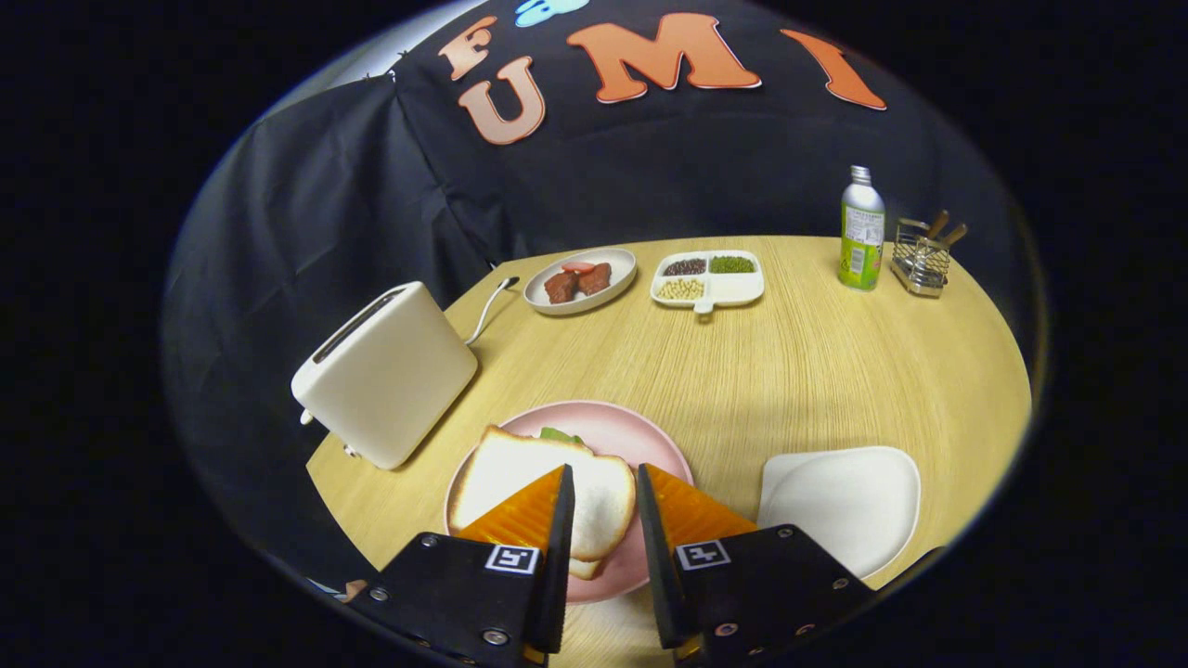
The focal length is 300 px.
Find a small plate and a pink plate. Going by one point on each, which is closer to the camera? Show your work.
Small plate: pixel (620, 258), depth ≈ 54.3 cm
Pink plate: pixel (616, 432), depth ≈ 24.7 cm
Depths: 24.7 < 54.3
Closer to the camera: pink plate
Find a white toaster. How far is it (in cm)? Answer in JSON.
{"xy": [381, 378], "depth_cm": 26.5}
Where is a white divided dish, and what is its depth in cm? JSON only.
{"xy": [731, 289], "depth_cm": 37.0}
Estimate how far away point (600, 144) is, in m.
0.58
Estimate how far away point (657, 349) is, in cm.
34.3
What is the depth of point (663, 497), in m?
0.11
